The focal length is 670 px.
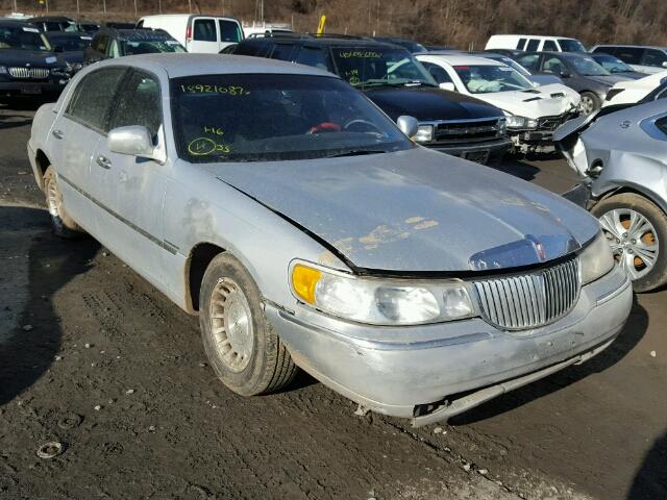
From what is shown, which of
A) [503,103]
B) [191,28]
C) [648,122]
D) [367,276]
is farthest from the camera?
[191,28]

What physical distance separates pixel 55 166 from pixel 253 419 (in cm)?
311

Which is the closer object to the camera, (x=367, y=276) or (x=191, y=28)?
(x=367, y=276)

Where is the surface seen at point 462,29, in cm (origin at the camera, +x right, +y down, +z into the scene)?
(948, -1623, 4909)

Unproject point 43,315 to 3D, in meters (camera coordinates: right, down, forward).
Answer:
(-1.90, 0.43, 4.36)

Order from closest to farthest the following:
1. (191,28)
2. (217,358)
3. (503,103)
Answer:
(217,358), (503,103), (191,28)

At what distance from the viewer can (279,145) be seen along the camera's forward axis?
4.03m

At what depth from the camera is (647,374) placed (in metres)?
3.91

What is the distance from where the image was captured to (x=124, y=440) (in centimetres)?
310

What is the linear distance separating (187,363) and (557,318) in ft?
6.70

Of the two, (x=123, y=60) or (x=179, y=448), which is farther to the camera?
(x=123, y=60)

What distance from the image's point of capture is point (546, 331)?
2.97 metres

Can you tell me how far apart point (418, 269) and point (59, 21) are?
94.1 ft

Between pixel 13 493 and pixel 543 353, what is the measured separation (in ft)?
7.57

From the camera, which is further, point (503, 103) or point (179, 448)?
point (503, 103)

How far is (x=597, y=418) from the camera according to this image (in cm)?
343

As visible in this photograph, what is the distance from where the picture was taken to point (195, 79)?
166 inches

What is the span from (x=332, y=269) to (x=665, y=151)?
324 cm

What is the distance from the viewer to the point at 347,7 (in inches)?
2018

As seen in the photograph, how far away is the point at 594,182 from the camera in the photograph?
5340 mm

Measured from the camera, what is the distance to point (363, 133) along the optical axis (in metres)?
4.46

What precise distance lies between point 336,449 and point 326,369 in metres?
0.51

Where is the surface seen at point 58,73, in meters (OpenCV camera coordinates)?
(-5.64, -3.63, 13.69)
